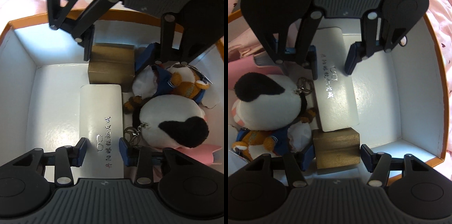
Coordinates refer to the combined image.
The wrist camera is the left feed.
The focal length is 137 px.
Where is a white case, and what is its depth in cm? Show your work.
Location: (101, 118)
Endpoints: (79, 131), (122, 131)
Span in the image = 122 - 79 = 43 px
Actual span: about 4.7 cm
Depth = focal length * actual span / span in the image = 137 * 4.7 / 43 = 15.0 cm
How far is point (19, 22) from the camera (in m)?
0.115
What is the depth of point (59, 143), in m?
0.166
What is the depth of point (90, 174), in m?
0.131
